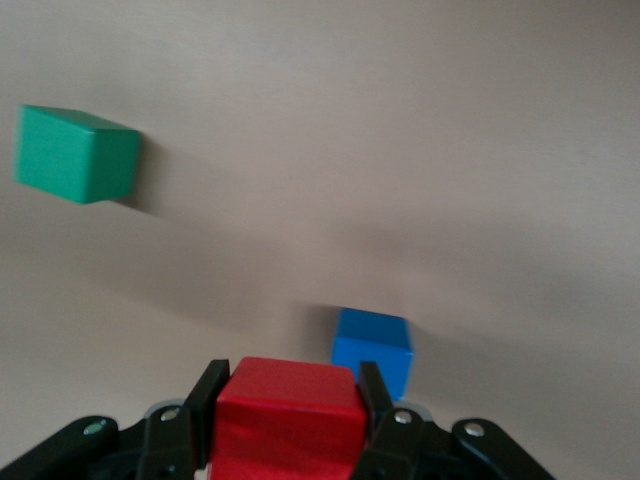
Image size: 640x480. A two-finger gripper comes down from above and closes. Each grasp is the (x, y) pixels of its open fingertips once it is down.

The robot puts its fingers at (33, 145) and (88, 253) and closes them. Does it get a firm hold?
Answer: No

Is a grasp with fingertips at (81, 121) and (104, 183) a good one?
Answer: No

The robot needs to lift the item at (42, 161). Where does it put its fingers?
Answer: [[84, 207], [88, 96]]

